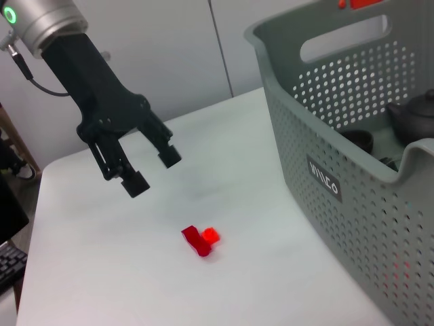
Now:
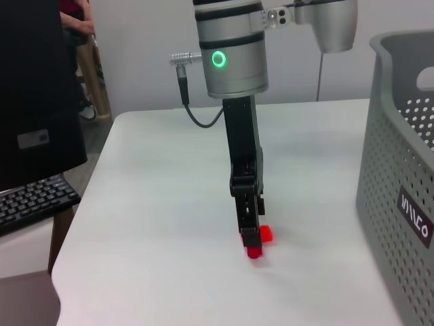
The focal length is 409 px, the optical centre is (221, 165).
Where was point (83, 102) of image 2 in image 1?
[16, 163]
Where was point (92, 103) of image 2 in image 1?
[27, 162]
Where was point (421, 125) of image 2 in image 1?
[319, 94]
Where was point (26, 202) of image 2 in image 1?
out of view
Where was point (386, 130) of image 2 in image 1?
[281, 109]
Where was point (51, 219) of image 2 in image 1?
[11, 289]
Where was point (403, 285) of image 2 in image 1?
[337, 241]
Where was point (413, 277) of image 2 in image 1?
[341, 231]
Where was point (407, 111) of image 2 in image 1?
[302, 85]
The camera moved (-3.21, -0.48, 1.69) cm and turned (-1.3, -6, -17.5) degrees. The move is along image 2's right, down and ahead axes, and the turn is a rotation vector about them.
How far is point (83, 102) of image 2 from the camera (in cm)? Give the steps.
Match in image 1: (16, 163)
Lens distortion: small
Corrected for the turn = (16, 163) rotated by (1.3, 6, 17.5) degrees = (77, 101)
Parallax in x = 77 − 83 = -6 px, too small to triangulate
Depth by eye ≈ 262.2 cm
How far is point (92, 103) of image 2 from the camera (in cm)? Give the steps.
Match in image 1: (27, 162)
Lens distortion: small
Corrected for the turn = (27, 162) rotated by (1.3, 6, 17.5) degrees = (87, 104)
Parallax in x = 87 − 92 = -5 px, too small to triangulate
Depth by eye ≈ 263.1 cm
